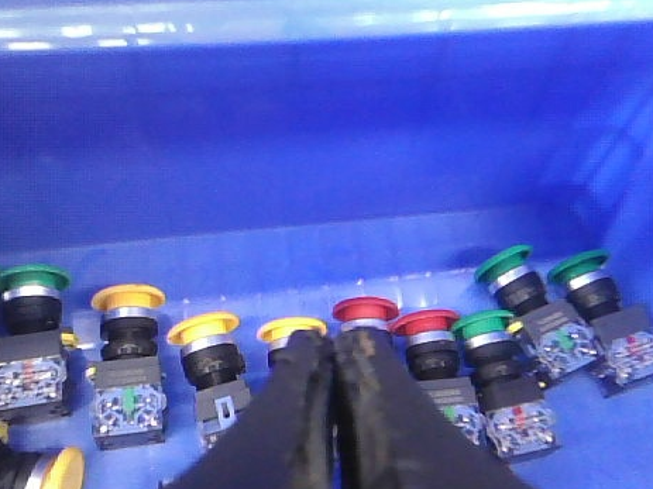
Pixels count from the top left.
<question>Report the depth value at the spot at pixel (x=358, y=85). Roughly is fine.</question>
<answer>about 333 millimetres</answer>
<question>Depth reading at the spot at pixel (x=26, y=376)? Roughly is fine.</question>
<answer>about 341 millimetres</answer>
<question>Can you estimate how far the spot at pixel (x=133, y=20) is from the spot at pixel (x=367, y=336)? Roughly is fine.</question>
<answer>about 233 millimetres</answer>
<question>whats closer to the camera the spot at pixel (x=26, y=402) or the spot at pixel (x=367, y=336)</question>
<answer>the spot at pixel (x=367, y=336)</answer>
